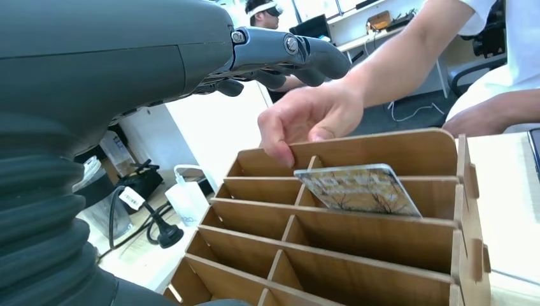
Work out how far point x=164, y=273 is from the camera's viewpoint. Measure in centimeters. A rough figure will do. Number only. Answer: 35
At what distance from the camera does point x=177, y=252 appear, in centimeters? A rough figure will do. Number only. Answer: 37
How distant is point x=164, y=273 from point x=177, y=252, in centimeters? A rough figure will do. Number only. Answer: 3
